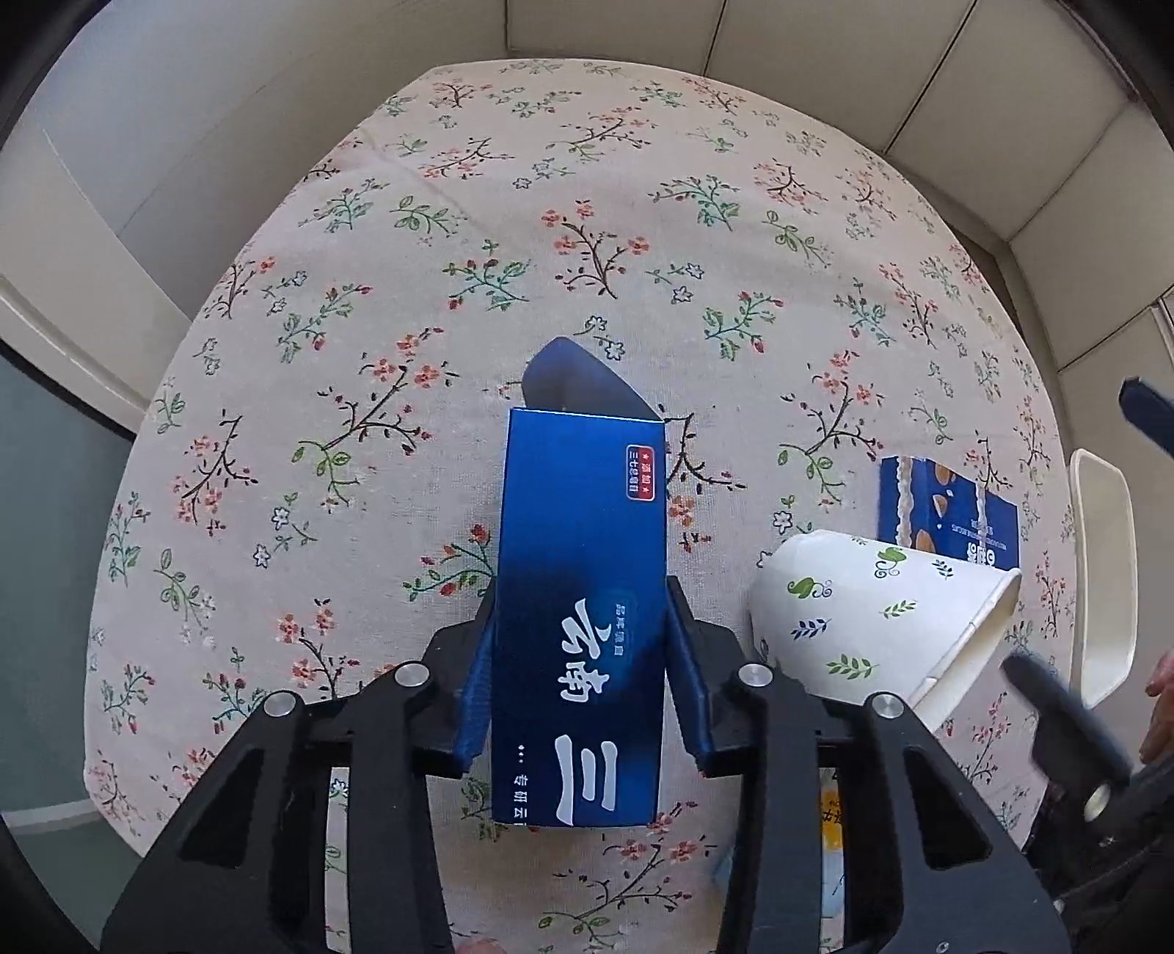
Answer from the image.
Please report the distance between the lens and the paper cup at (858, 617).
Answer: 0.109 metres
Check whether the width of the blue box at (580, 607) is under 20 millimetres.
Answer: no
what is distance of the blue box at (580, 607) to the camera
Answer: 0.101 metres
